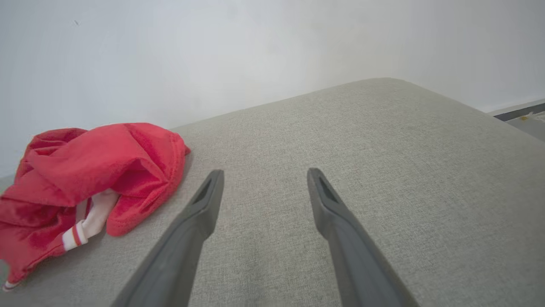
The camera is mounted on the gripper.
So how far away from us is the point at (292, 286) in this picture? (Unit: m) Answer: 0.145 meters.
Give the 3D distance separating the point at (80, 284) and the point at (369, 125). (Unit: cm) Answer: 35.4 centimeters.
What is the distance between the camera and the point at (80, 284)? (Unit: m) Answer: 0.172 meters.
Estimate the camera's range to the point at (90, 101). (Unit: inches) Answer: 20.7 inches.
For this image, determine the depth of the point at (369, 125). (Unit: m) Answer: 0.276 meters.
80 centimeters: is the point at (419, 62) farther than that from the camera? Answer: Nope.
